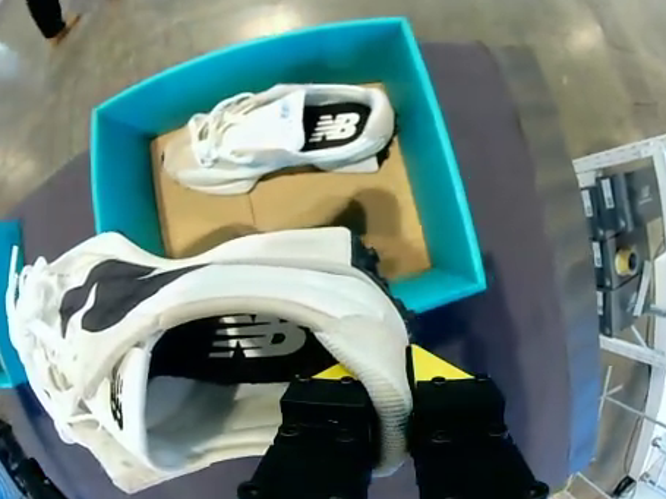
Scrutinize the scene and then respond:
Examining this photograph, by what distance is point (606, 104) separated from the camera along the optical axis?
118.9cm

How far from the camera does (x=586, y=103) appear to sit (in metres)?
1.187

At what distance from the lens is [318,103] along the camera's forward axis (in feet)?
1.090

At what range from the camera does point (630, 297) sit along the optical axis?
2.701 feet

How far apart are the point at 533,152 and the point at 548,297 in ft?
0.799

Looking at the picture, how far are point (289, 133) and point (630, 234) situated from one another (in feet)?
4.344

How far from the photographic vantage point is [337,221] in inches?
15.59

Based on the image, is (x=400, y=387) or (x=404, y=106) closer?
(x=400, y=387)

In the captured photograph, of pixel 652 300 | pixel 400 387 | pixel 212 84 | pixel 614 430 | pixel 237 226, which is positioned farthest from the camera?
pixel 614 430

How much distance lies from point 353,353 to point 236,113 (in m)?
0.294

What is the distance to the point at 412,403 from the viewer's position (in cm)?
8.3

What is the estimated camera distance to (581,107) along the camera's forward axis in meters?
1.189

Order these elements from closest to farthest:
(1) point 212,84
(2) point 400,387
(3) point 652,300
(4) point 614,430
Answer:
(2) point 400,387 < (1) point 212,84 < (3) point 652,300 < (4) point 614,430

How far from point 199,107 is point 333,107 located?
0.581ft

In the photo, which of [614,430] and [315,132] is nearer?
[315,132]

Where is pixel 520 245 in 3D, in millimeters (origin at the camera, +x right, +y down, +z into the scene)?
(282, -4, 405)

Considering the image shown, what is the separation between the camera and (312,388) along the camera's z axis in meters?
0.089

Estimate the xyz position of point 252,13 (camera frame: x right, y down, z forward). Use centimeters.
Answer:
(-45.3, -109.6, 112.7)

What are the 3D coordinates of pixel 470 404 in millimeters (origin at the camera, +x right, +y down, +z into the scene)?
(37, 45, 73)

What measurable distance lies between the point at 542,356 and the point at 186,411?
52.3cm

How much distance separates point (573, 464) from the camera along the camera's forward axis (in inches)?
16.99

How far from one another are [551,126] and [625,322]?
108.9cm

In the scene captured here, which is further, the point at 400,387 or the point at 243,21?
the point at 243,21
